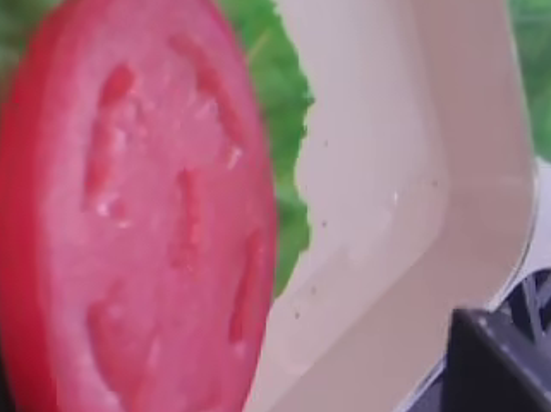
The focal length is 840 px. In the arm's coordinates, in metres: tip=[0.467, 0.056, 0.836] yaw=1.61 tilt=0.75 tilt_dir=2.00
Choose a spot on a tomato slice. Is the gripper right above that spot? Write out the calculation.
Tomato slice: at (138, 308)
Where the gripper would land: (242, 339)
Error right in the picture ≈ -0.024 m
Error up in the picture ≈ 0.012 m
Picture right, in the arm's axes = (cos(yaw), sin(yaw)) = (cos(1.61), sin(1.61)) = (-0.039, 0.999)
Picture up, in the arm's axes = (-sin(yaw), cos(yaw)) = (-0.999, -0.039)
Move = error right × picture right + error up × picture up = -0.024 × (-0.039, 0.999) + 0.012 × (-0.999, -0.039) = (-0.011, -0.024) m
Goal = tip + move = (0.467, 0.056) + (-0.011, -0.024) = (0.456, 0.032) m
Distance to move = √((-0.011)² + (-0.024)²) = 0.026 m
Lined up (within 0.02 m)? 0.026 ≥ 0.02, so no
